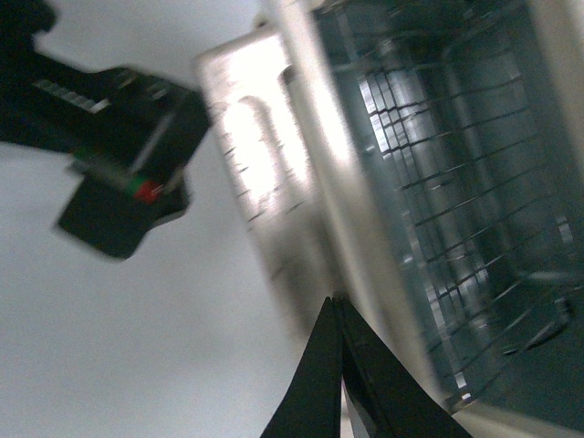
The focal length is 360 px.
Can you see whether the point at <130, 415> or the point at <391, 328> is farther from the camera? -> the point at <130, 415>
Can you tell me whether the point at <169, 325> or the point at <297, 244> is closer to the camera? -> the point at <297, 244>
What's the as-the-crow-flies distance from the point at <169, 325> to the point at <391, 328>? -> 17.6 cm
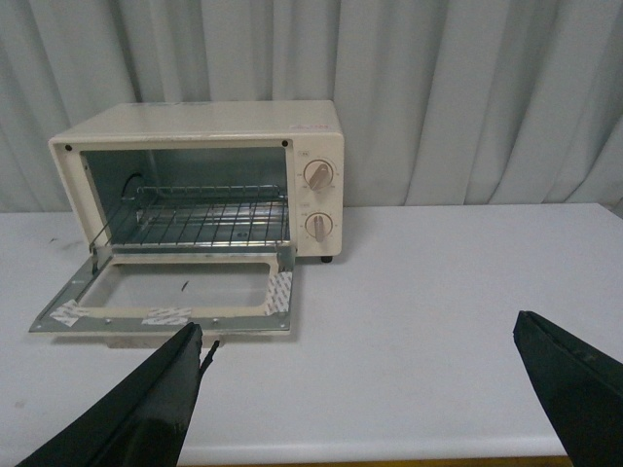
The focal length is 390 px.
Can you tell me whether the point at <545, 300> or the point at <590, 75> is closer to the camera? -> the point at <545, 300>
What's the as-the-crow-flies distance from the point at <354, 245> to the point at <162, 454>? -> 56.9 cm
